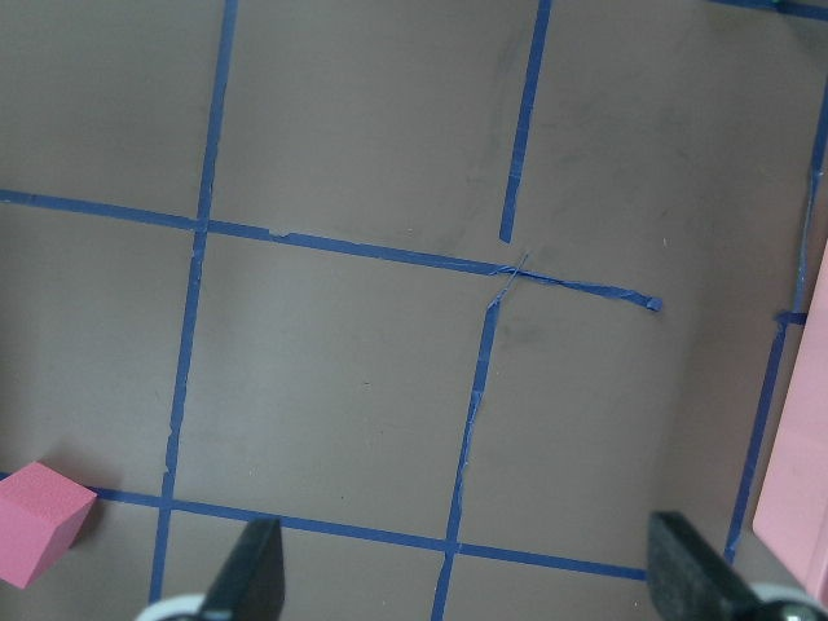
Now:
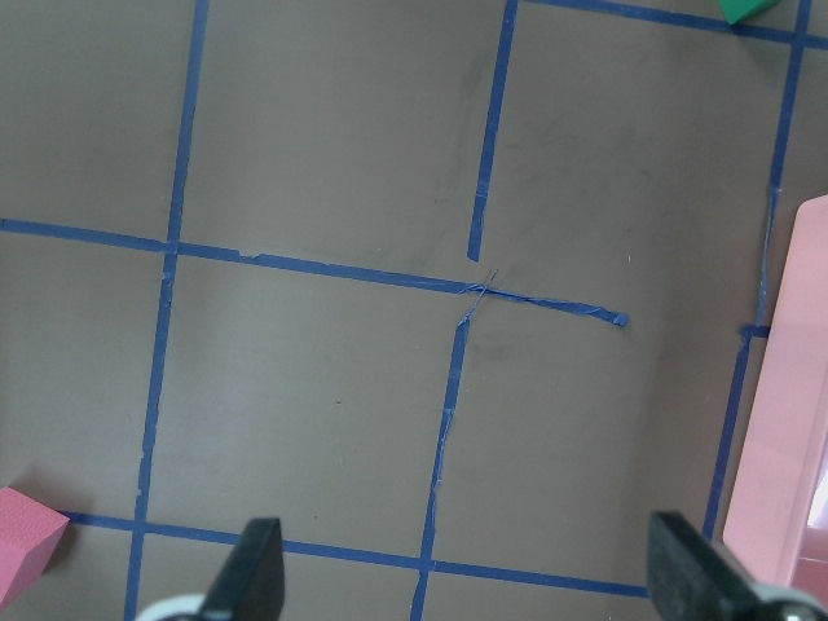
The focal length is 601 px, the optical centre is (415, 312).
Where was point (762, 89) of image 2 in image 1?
[805, 70]
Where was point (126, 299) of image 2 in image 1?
[155, 276]
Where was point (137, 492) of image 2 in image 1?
[165, 469]
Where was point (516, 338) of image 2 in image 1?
[547, 321]
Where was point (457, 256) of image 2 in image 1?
[488, 237]
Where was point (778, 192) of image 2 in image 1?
[819, 175]
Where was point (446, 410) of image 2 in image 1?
[475, 393]
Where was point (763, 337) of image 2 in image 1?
[800, 324]
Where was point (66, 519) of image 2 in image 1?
[94, 494]
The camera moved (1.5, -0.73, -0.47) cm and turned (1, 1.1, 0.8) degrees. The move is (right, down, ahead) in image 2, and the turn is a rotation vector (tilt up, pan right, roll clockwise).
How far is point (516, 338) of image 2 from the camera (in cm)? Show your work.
Match in image 1: (547, 321)
Lens distortion: small
Without the rotation = (547, 321) rotated by (-1, -1.1, -0.8) degrees = (535, 330)
Disparity in x = 535 - 516 = 19 px
Pixels from centre = 535 - 415 = 120 px
Depth = (focal length * move right - pixels from centre * move ahead) / disparity = (601 * 1.5 - 120 * (-0.47)) / 19 = (901.5 - (-56.4)) / 19 = 957.9 / 19 = 50.4 cm
